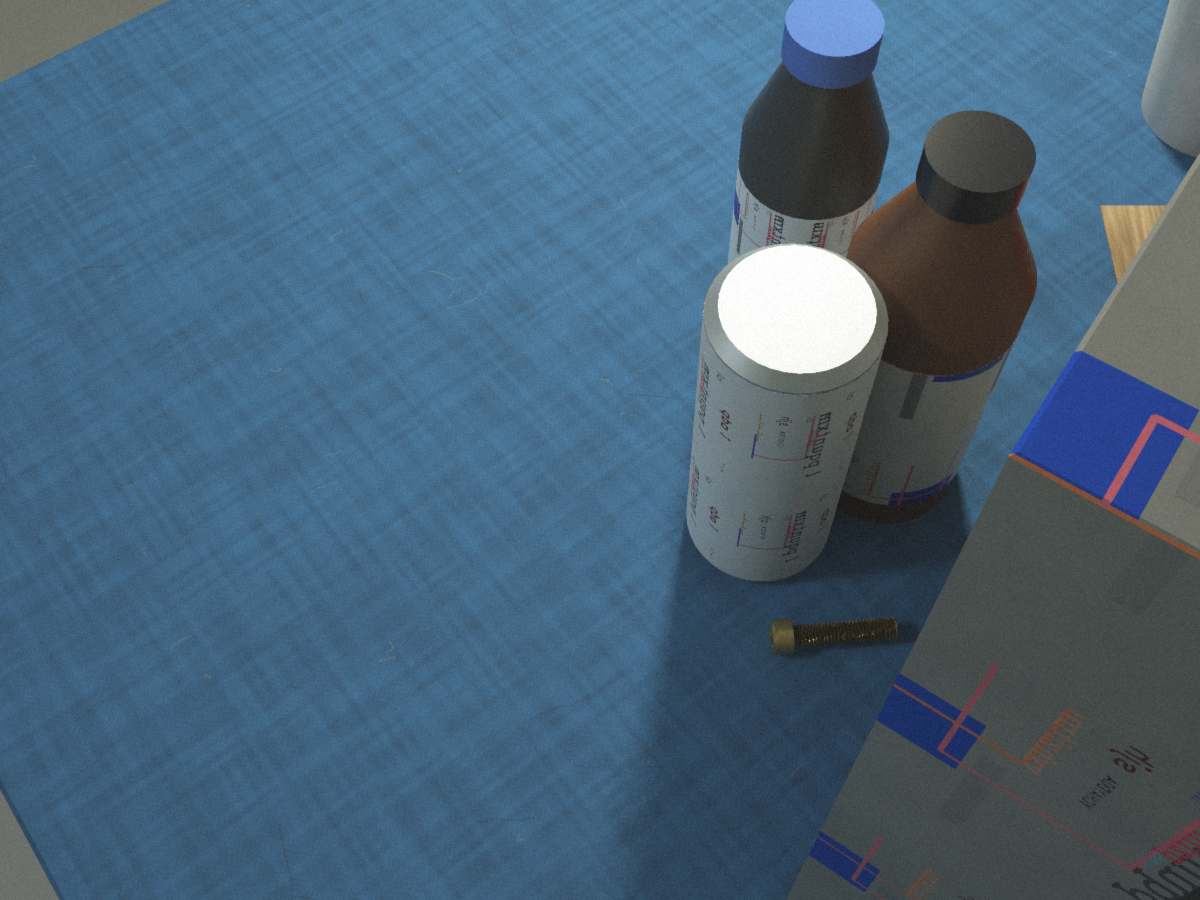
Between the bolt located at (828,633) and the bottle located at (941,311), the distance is 13.1 cm.
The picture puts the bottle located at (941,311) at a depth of 38.3 cm.
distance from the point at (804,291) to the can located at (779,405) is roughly 3.4 cm
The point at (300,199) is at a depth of 57.4 cm.
